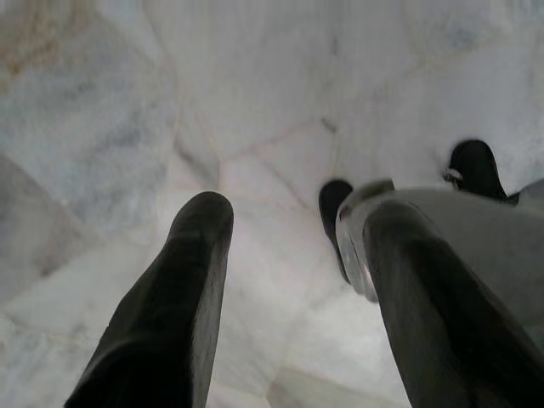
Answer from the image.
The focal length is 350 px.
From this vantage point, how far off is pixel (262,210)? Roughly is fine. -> Approx. 25 inches
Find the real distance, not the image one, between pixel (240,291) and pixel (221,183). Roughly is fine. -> Approx. 8 inches
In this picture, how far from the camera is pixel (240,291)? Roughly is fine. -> Approx. 26 inches
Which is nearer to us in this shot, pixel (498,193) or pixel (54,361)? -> Pixel (498,193)
